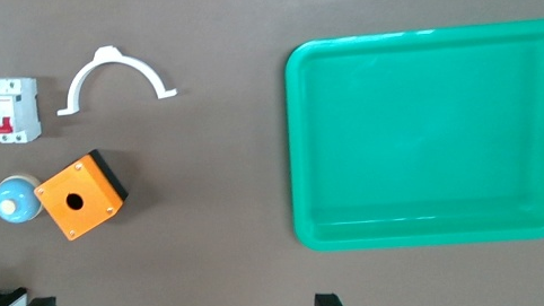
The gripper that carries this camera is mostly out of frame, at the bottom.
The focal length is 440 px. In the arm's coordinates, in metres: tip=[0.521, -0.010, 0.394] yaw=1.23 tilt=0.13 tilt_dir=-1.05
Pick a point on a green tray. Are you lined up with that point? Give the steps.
Green tray: at (303, 155)
Going straight down, the gripper lands at: (230, 123)
Error right in the picture ≈ 0.090 m
Error up in the picture ≈ -0.035 m
Picture right, in the arm's axes = (cos(yaw), sin(yaw)) = (cos(1.23), sin(1.23)) = (0.334, 0.942)
Picture up, in the arm's axes = (-sin(yaw), cos(yaw)) = (-0.942, 0.334)
Move = error right × picture right + error up × picture up = 0.090 × (0.334, 0.942) + (-0.035) × (-0.942, 0.334) = (0.063, 0.073) m
Goal = tip + move = (0.521, -0.010) + (0.063, 0.073) = (0.584, 0.063) m
Length of the move = √(0.063² + 0.073²) = 0.096 m
Lined up (within 0.02 m)? 0.096 ≥ 0.02, so no
